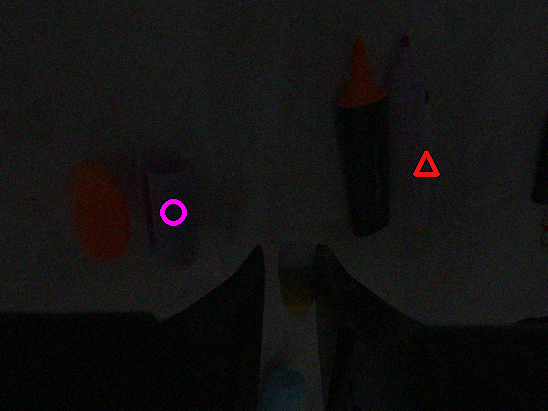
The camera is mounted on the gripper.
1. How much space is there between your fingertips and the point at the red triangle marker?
4.3 inches.
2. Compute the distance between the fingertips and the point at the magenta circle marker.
1.9 inches.
